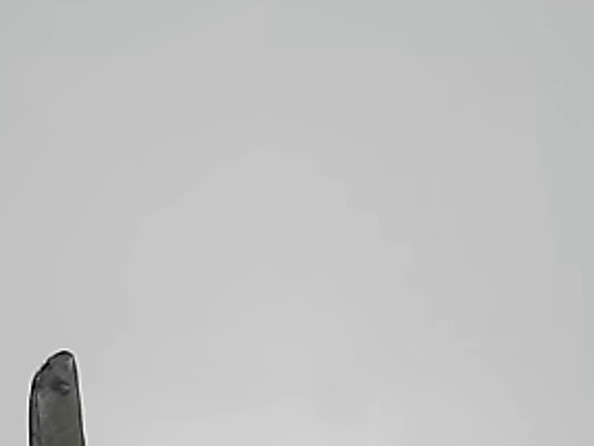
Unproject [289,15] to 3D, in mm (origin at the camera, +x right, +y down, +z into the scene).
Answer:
(-2, -48, 328)

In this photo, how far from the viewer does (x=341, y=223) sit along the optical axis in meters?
0.303

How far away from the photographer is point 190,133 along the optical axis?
31.5 centimetres

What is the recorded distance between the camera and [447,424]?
0.281 m

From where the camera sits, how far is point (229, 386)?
28.6 cm

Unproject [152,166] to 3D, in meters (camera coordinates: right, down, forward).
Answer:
(-0.031, -0.012, 0.312)

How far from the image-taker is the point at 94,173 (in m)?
0.312

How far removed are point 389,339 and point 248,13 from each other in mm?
87

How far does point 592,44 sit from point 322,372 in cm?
10.0

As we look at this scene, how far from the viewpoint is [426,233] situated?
301 mm

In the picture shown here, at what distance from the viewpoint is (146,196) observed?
30.9 cm

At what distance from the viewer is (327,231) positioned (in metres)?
0.302

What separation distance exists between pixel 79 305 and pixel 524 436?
0.095m

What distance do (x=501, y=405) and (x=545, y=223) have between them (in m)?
0.042

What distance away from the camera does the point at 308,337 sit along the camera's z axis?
0.954 ft

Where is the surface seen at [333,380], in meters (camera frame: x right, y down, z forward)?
(0.007, 0.031, 0.286)

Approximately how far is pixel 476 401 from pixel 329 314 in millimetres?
35

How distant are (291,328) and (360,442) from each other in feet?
0.092
